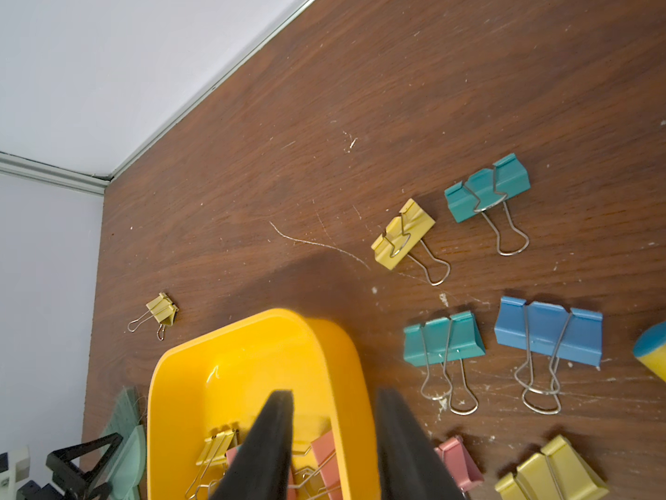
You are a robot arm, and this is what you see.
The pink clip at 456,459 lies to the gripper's right.
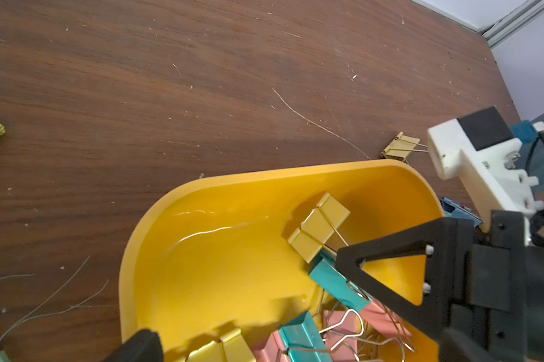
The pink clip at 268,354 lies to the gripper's left.
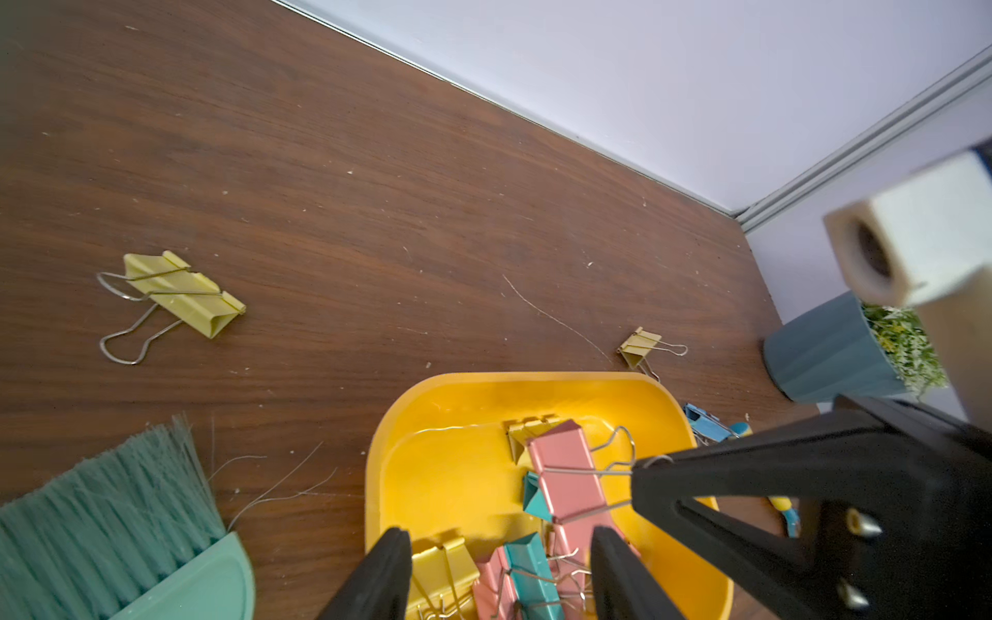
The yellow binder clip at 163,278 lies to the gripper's left.
